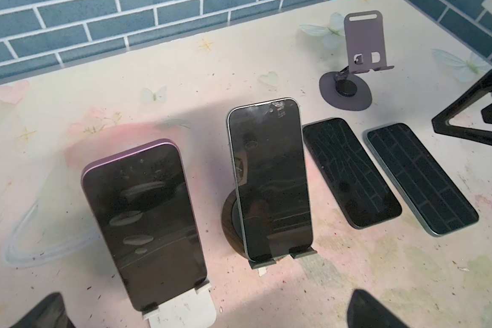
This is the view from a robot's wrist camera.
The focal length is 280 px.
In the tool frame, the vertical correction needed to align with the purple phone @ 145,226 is 2.9 inches down.
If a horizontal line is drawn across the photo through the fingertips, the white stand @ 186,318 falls below it.
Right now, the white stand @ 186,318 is 9.0 inches from the gripper tips.
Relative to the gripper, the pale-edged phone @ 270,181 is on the right.
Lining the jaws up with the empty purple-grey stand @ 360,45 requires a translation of 8.7 inches to the right and 0.3 inches up.
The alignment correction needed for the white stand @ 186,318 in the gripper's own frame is 0.7 inches to the left and 7.8 inches down.
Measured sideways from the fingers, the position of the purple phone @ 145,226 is 1.8 inches to the left.
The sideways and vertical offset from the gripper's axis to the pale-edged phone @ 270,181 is 2.4 inches to the right and 3.0 inches down.
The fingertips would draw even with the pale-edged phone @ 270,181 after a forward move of 6.4 inches.
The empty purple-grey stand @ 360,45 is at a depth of 16.0 inches.
